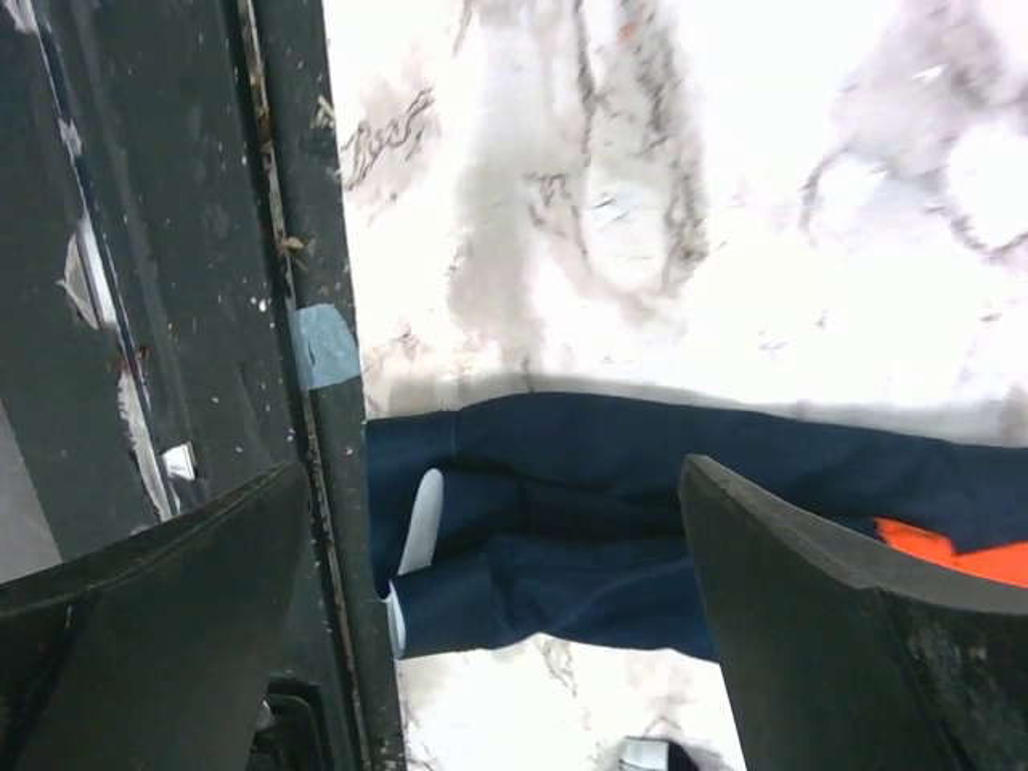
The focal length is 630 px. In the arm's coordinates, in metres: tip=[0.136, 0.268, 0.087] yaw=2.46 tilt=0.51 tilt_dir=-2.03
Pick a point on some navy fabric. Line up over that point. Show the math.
Navy fabric: pixel (562, 537)
Where the gripper would land: (528, 362)
Gap right in the picture ≈ 0.014 m
Gap up in the picture ≈ -0.052 m
Picture right, in the arm's axes = (cos(yaw), sin(yaw)) = (cos(2.46), sin(2.46)) = (-0.777, 0.630)
Picture up, in the arm's axes = (-sin(yaw), cos(yaw)) = (-0.630, -0.777)
Move = gap right × picture right + gap up × picture up = 0.014 × (-0.777, 0.630) + (-0.052) × (-0.630, -0.777) = (0.022, 0.049) m
Goal = tip + move = (0.136, 0.268) + (0.022, 0.049) = (0.158, 0.317) m
Length of the move = √(0.022² + 0.049²) = 0.054 m
Lined up before the move (within 0.02 m)? 0.054 ≥ 0.02, so no
